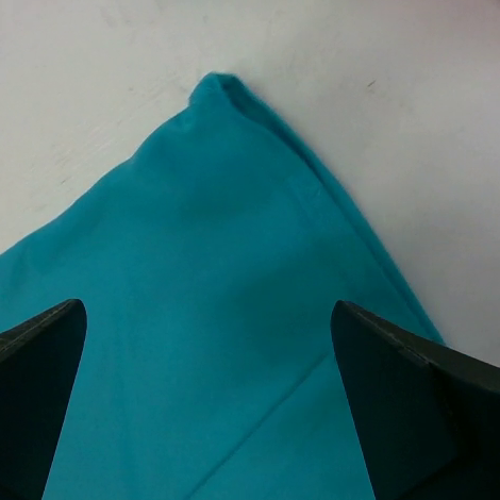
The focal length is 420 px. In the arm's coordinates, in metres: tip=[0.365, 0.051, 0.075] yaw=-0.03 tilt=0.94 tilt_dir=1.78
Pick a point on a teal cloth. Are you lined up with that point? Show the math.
Teal cloth: pixel (209, 256)
Spot straight below the gripper: (244, 291)
Error right in the picture ≈ -0.020 m
Error up in the picture ≈ 0.017 m
Picture right, in the arm's axes = (cos(yaw), sin(yaw)) = (cos(-0.03), sin(-0.03)) = (1.000, -0.030)
Picture up, in the arm's axes = (-sin(yaw), cos(yaw)) = (0.030, 1.000)
Move = error right * picture right + error up * picture up = -0.020 * (1.000, -0.030) + 0.017 * (0.030, 1.000) = (-0.019, 0.018) m
New position = tip + move = (0.365, 0.051) + (-0.019, 0.018) = (0.346, 0.069) m
Length of the move = sqrt((-0.019)^2 + 0.018^2) = 0.026 m
Lined up (within 0.02 m)? 0.026 >= 0.02, so no
